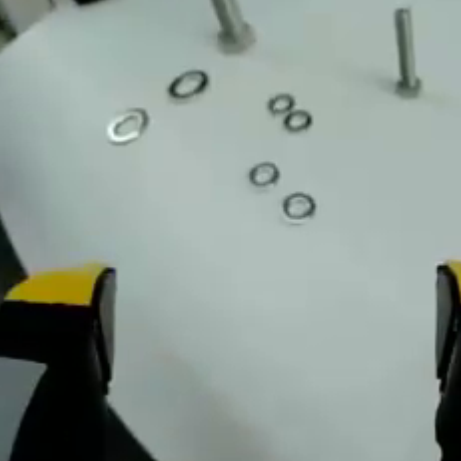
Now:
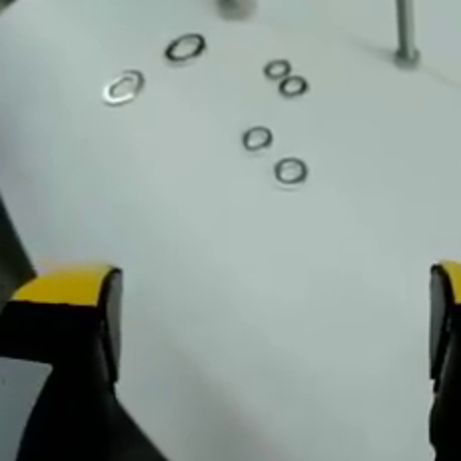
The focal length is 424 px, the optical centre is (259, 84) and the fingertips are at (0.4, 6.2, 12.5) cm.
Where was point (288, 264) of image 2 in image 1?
[298, 298]
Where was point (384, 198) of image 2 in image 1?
[390, 229]
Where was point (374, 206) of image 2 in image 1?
[381, 238]
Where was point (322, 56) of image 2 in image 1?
[325, 89]
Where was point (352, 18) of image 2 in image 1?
[353, 50]
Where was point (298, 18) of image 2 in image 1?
[299, 51]
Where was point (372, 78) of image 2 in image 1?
[374, 109]
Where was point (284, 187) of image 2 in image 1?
[292, 222]
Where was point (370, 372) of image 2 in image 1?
[376, 390]
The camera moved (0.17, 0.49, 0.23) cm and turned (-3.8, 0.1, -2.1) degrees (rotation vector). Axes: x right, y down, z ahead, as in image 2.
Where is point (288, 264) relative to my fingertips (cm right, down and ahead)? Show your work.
Match in image 1: (298, 298)
Lens distortion: too large to triangulate
Depth ≈ 18.8 cm
Right of the camera ≈ 1.4 cm
Down from the camera ≈ 8.5 cm
From the fingertips = (right, down, depth) - fingertips = (1.4, 8.5, 18.8) - (0.4, 6.2, 12.5) = (1.0, 2.3, 6.3) cm
Between the fingers? no
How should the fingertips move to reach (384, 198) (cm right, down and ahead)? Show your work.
Match in image 1: (390, 229)
Lens distortion: too large to triangulate
Depth ≈ 20.0 cm
Right of the camera ≈ 6.2 cm
Down from the camera ≈ 5.7 cm
From the fingertips = (right, down, depth) - fingertips = (6.2, 5.7, 20.0) - (0.4, 6.2, 12.5) = (5.8, -0.5, 7.5) cm
Between the fingers? no
